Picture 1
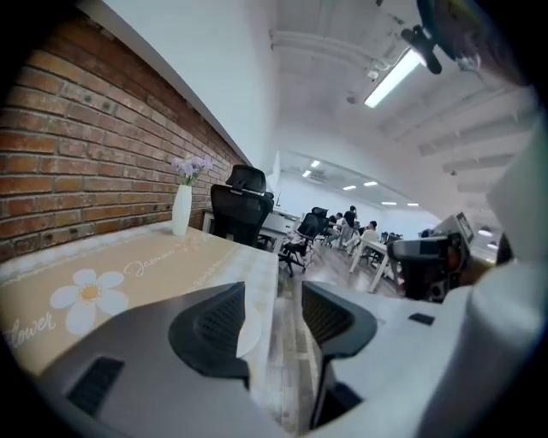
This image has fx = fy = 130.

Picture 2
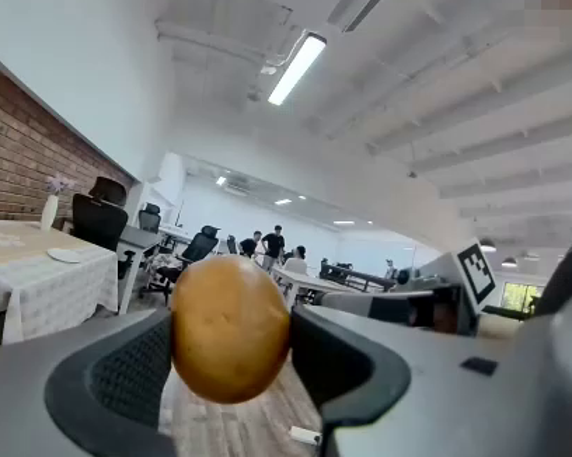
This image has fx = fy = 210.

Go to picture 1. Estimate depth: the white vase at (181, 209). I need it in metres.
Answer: 0.46 m
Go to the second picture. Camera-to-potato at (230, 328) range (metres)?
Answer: 0.08 m
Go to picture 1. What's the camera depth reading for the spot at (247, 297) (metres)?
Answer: 0.29 m
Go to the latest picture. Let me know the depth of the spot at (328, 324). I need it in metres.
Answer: 0.08 m
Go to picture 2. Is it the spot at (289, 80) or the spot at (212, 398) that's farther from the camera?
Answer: the spot at (289, 80)
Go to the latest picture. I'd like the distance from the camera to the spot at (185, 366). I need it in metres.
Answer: 0.08 m
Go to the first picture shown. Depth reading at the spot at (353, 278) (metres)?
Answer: 2.22 m
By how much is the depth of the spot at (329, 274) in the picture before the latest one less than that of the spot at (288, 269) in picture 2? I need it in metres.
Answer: 1.94 m
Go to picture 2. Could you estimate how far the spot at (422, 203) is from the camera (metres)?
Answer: 5.55 m
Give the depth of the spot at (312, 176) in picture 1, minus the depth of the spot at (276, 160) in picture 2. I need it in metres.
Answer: 0.90 m
